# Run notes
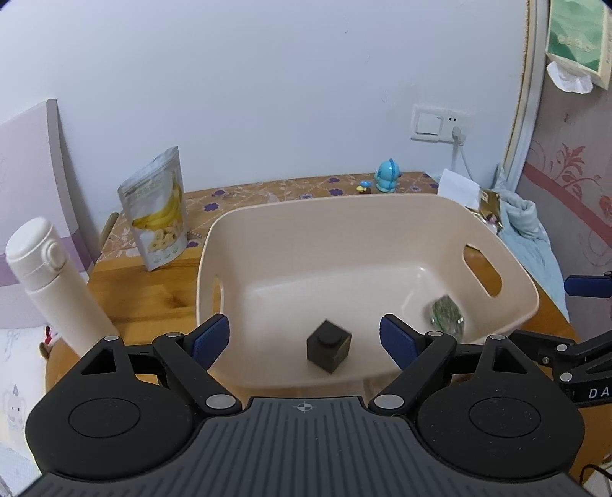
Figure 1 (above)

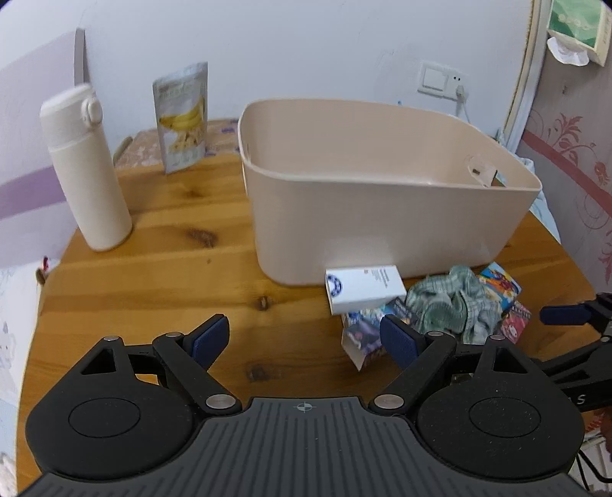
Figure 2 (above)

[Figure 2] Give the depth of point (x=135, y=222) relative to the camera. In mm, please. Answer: 306 mm
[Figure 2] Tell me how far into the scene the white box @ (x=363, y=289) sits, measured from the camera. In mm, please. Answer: 211 mm
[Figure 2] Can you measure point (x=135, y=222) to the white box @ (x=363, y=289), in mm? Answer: 277 mm
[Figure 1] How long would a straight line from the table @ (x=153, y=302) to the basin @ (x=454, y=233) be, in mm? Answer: 404 mm
